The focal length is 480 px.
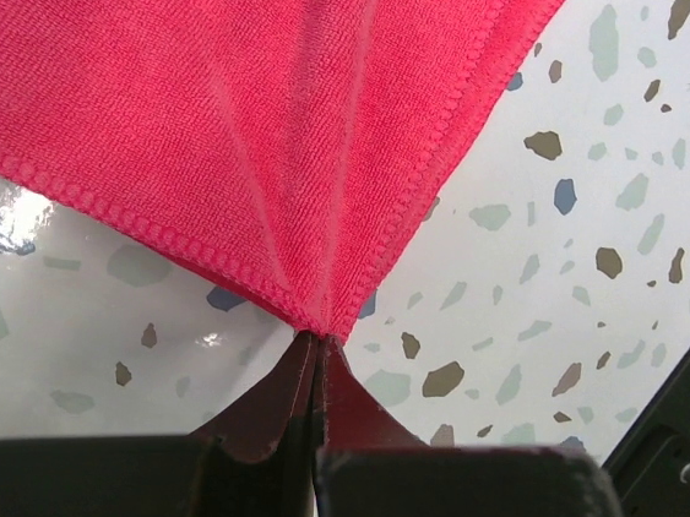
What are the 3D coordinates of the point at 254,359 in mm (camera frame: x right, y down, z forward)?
(-34, 38, 180)

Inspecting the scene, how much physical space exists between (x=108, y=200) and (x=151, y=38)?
0.048 m

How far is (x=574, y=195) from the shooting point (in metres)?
0.209

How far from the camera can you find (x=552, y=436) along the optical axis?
24.5 cm

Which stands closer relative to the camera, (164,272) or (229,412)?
(229,412)

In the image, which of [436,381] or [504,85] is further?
[436,381]

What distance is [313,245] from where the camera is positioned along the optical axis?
0.156 meters

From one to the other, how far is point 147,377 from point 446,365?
0.402 ft

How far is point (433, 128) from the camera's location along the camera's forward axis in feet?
0.539

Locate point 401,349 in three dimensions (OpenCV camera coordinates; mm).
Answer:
(24, 38, 200)

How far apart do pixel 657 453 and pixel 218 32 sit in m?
0.302

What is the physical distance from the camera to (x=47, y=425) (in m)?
0.161

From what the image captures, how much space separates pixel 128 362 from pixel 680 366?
0.924 feet

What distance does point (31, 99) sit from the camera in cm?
13.0

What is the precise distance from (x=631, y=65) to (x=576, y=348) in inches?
5.15

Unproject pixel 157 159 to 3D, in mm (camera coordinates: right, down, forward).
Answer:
(-56, -29, 142)

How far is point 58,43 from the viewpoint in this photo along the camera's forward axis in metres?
0.130

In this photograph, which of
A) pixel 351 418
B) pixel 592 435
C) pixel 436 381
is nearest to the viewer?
pixel 351 418

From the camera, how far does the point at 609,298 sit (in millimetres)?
233

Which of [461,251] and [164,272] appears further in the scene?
[461,251]

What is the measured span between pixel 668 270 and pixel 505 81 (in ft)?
0.474

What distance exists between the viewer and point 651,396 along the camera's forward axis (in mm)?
263

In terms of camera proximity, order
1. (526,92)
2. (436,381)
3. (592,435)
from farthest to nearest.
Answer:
(592,435) → (436,381) → (526,92)
